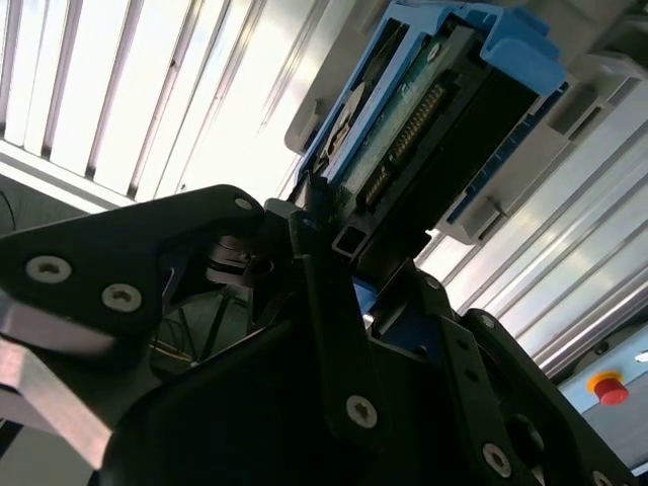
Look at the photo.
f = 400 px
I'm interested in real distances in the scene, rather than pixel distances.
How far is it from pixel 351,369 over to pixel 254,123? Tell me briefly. Best guess: 0.303 metres.
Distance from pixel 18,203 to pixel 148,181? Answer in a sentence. It's about 1.282 metres.
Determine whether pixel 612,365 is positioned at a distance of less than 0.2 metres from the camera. No
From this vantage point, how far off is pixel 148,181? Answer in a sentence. That's 0.375 metres.
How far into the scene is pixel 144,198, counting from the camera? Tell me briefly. Around 0.384 metres.
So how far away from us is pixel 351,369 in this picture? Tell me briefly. Roughly 0.072 metres.
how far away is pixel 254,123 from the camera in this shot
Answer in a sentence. Pixel 254,123 sits about 0.342 metres away.
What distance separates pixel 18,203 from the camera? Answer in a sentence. Pixel 18,203 sits about 1.329 metres away.
